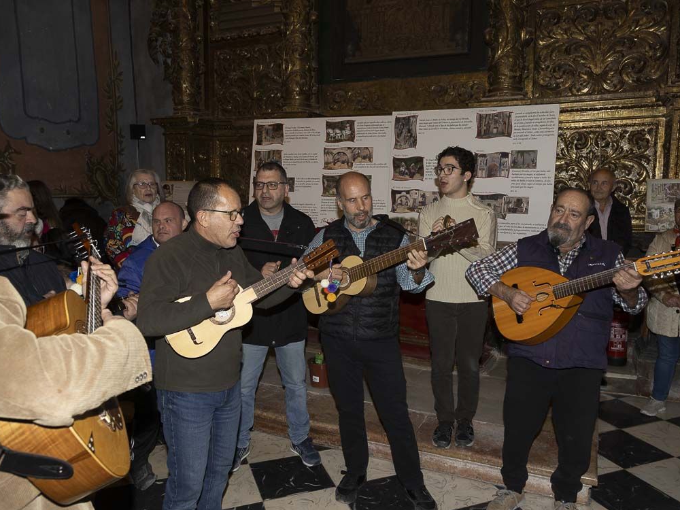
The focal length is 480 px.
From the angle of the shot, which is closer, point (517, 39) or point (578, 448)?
point (578, 448)

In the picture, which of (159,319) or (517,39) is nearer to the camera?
(159,319)

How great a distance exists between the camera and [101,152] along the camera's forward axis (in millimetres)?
7459

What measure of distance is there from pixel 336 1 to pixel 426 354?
4655 mm

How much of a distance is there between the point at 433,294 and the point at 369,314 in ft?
2.59

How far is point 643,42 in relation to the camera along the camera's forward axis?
4887 mm

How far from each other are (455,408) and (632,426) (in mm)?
1620

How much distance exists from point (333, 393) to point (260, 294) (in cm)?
91

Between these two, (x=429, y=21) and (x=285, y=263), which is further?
(x=429, y=21)

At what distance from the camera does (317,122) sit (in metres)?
5.86

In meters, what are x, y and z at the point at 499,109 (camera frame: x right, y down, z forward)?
(1.66, -1.52, 4.95)

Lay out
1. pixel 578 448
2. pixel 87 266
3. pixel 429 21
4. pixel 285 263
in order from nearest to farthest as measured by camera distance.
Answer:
1. pixel 87 266
2. pixel 578 448
3. pixel 285 263
4. pixel 429 21

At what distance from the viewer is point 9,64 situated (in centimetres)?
631

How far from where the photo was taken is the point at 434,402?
12.7 ft

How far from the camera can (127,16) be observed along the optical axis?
7581 mm

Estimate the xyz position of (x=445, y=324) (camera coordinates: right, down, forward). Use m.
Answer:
(0.75, 0.50, 3.44)

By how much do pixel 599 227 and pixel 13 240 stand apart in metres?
4.69

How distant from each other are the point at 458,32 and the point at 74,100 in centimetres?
549

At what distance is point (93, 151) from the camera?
7.36 meters

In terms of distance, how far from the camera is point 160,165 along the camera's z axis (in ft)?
26.4

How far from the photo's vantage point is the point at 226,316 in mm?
2388

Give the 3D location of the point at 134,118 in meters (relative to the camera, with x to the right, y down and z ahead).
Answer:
(-3.34, -2.23, 7.85)

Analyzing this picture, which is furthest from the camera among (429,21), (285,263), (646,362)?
(429,21)
